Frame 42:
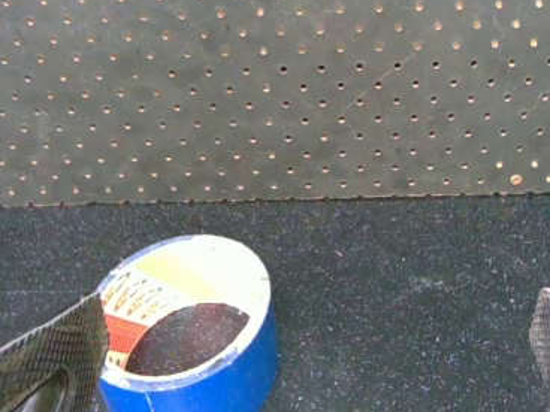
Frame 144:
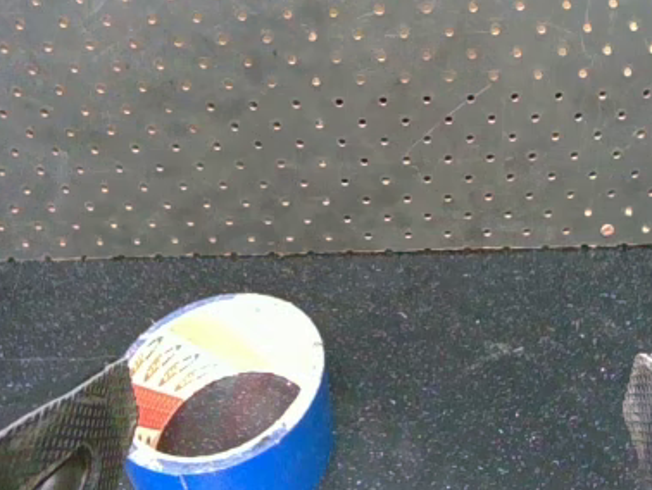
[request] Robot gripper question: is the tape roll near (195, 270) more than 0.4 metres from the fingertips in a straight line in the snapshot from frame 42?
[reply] no
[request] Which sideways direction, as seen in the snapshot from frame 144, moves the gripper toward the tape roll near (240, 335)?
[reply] left
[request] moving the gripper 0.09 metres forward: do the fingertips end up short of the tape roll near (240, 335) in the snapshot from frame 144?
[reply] yes
